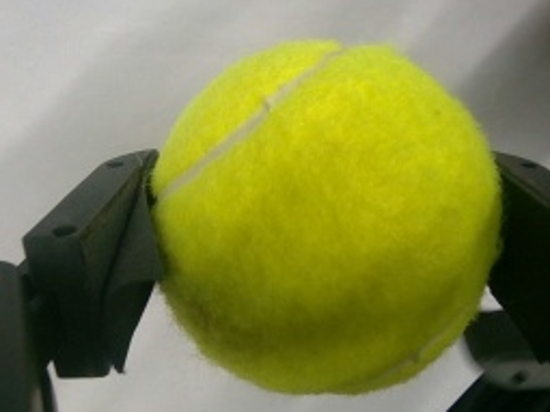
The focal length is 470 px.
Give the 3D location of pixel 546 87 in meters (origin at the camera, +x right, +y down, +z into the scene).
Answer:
(0.111, -0.049, 0.186)

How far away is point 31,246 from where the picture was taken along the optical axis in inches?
2.60

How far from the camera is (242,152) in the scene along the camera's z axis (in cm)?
6.6

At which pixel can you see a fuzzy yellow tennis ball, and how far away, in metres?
[328,216], 0.063 metres

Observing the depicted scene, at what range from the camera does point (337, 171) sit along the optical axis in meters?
0.063

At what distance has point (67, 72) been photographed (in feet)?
0.511

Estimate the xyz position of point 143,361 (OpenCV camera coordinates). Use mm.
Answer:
(-51, 60, 182)

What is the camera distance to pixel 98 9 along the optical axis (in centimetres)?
15.3

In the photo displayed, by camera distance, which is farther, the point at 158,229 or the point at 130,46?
the point at 130,46

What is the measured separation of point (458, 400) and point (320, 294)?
0.186m

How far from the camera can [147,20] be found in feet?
0.512

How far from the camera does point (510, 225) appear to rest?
82 millimetres

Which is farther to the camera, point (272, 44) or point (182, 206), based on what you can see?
point (272, 44)

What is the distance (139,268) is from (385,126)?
44mm

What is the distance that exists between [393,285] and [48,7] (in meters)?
0.144

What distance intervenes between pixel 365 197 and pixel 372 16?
128mm

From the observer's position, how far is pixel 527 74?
183 mm

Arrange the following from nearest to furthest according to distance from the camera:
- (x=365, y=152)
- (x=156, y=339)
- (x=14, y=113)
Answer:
(x=365, y=152) → (x=14, y=113) → (x=156, y=339)
